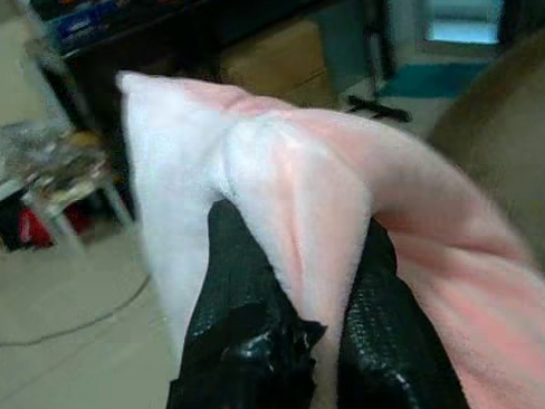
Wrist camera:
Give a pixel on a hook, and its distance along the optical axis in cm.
This photo doesn't show any hook.
Point to the soft pale-pink fabric pillow, then give the depth in cm.
(x=345, y=205), 7 centimeters
